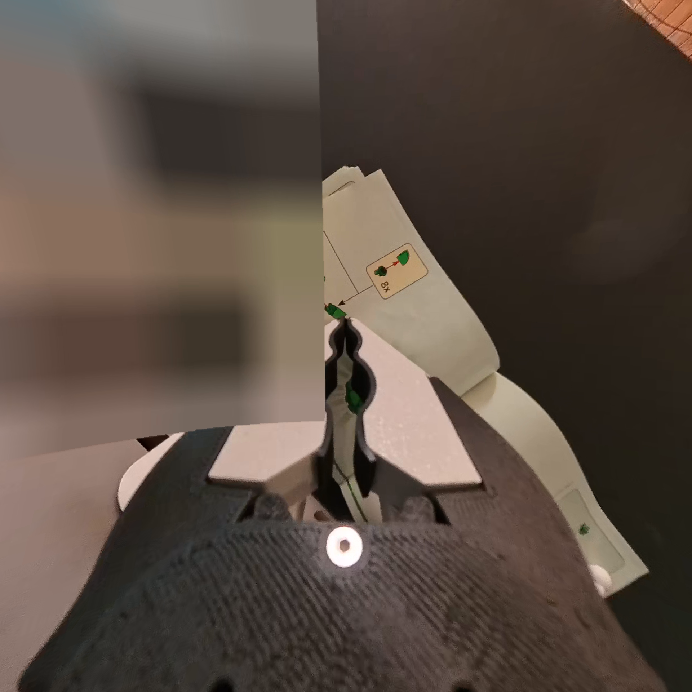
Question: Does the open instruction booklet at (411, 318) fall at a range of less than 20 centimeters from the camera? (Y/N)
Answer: Y.

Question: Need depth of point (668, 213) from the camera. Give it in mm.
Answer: Approx. 144 millimeters.

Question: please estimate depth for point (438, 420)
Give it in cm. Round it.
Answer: Approx. 8 centimeters.

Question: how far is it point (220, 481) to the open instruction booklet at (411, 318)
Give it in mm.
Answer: Approx. 108 millimeters.

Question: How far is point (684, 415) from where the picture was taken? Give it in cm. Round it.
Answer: Approx. 14 centimeters.

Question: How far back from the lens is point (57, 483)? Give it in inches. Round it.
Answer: Approx. 8 inches.

